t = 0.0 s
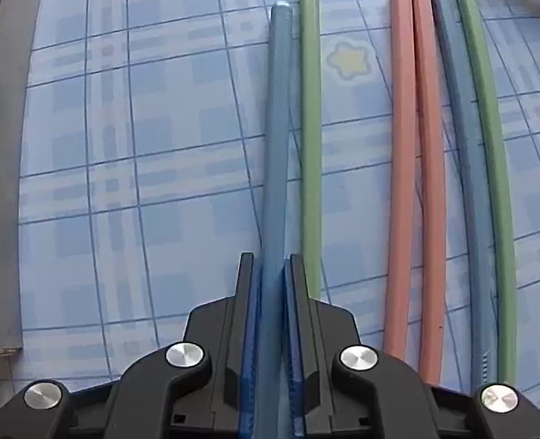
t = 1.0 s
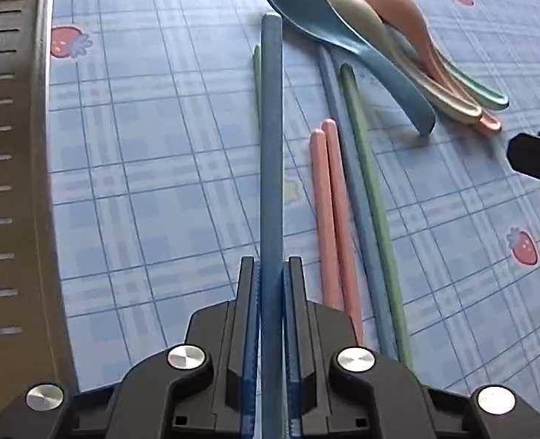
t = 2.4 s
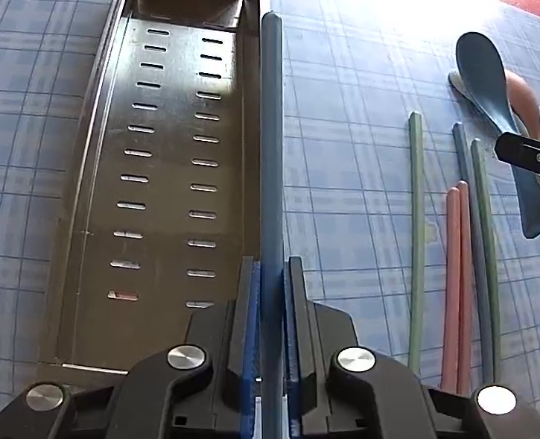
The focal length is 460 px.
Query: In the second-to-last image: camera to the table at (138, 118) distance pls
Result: Close to 216 mm.
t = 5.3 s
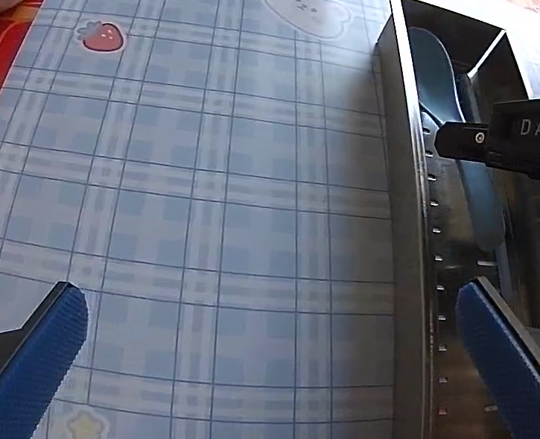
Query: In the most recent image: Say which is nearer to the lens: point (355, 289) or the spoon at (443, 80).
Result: Point (355, 289) is closest.
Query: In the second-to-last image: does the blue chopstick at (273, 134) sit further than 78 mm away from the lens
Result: yes
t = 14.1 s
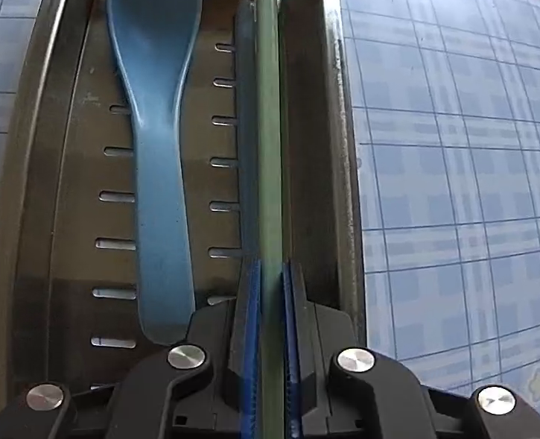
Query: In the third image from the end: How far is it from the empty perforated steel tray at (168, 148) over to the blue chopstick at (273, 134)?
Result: approx 126 mm
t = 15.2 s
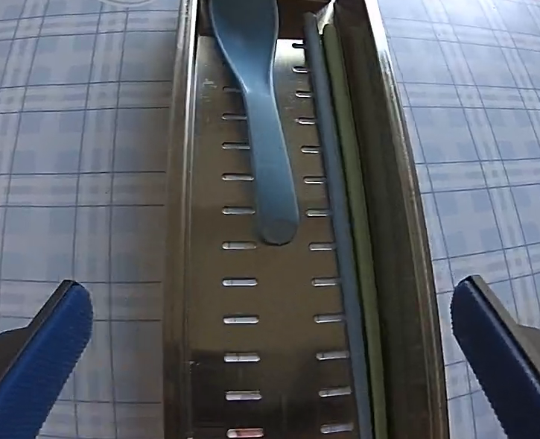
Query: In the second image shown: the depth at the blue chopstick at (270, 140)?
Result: Around 141 mm.
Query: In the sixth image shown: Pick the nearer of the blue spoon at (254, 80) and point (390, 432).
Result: It's point (390, 432).
